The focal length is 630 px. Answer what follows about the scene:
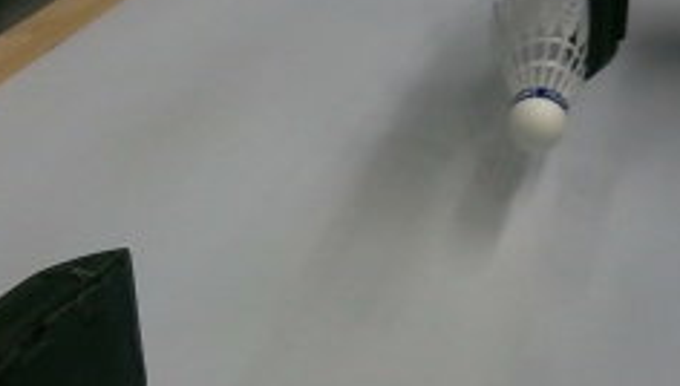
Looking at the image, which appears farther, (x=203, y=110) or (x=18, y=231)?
(x=203, y=110)

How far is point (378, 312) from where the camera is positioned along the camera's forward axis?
287mm

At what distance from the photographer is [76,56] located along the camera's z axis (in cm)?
49.6

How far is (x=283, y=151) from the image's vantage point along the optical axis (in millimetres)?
384

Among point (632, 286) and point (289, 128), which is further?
point (289, 128)

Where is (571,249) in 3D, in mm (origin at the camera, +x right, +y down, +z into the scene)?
(117, 28, 305)

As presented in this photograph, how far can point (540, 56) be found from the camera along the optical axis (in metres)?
0.290

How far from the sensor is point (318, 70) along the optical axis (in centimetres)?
44.9

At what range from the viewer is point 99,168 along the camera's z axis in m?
0.390

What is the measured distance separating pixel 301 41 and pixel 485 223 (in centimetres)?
22.9

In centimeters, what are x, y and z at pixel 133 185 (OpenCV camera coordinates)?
(-11.8, -0.3, 37.4)

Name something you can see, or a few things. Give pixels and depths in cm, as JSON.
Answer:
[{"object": "shuttlecock", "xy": [543, 44], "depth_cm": 29.1}]

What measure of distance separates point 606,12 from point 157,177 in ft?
0.847

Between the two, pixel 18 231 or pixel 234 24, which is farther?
pixel 234 24

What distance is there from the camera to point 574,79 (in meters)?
0.296

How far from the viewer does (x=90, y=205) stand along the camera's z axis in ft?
1.197

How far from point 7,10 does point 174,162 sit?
1.942 m

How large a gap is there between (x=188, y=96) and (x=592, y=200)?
27.1cm
